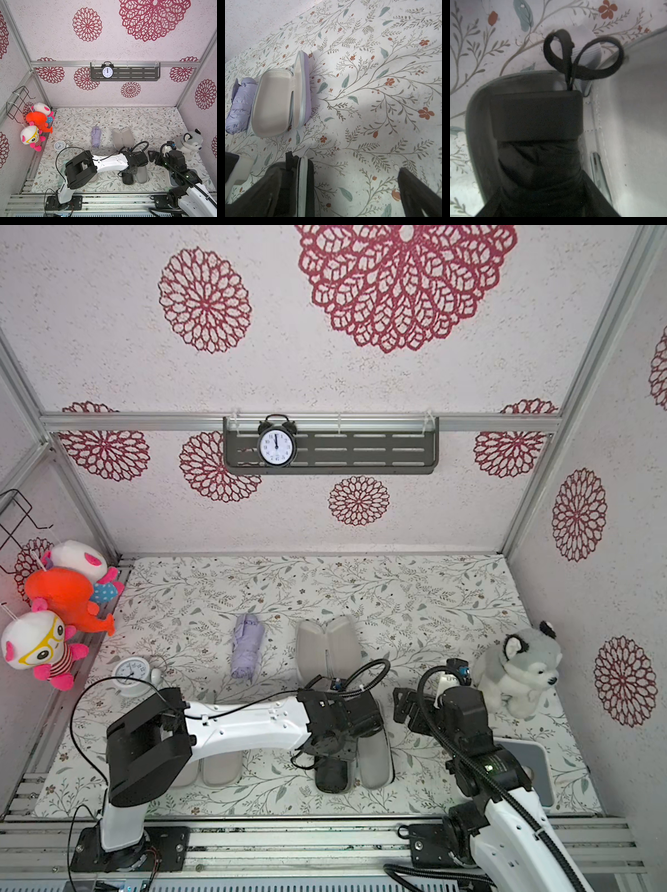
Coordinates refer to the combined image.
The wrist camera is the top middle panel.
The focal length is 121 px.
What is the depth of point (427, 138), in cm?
17.4
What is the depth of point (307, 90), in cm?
25.3
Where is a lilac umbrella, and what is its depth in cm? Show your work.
Pixel: (241, 105)
Opposite edges: (234, 133), (247, 77)
Apparent span = sqrt((247 - 234)^2 + (133 - 77)^2) = 57 px
True span: about 17.1 cm
Distance = focal length * true span / apparent span = 121 * 17.1 / 57 = 36.3 cm
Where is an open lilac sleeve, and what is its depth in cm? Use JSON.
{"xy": [272, 101], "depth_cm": 31.8}
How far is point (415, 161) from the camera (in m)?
0.170
